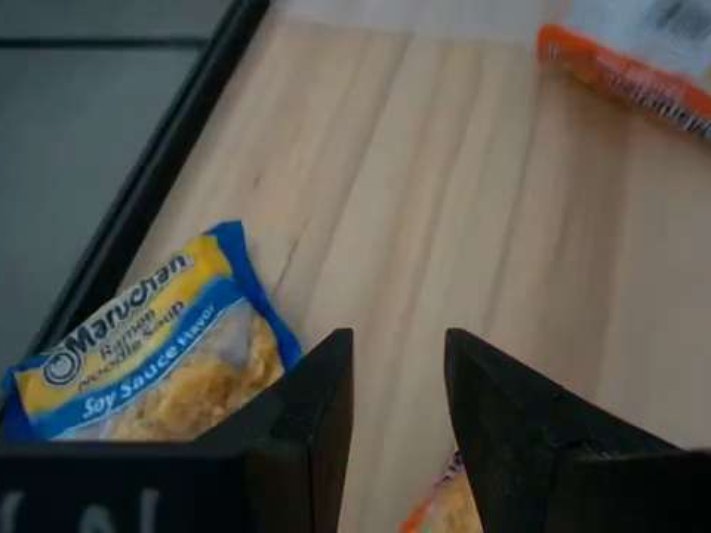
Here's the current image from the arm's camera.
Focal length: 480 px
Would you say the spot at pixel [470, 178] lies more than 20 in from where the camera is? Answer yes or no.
no
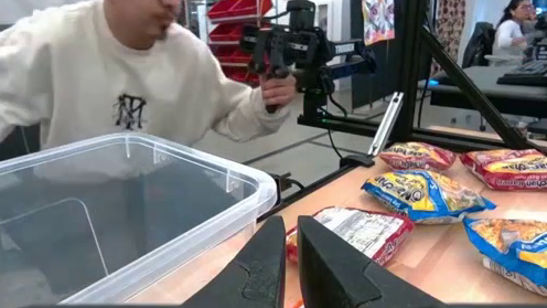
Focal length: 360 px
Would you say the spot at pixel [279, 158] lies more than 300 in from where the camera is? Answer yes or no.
no
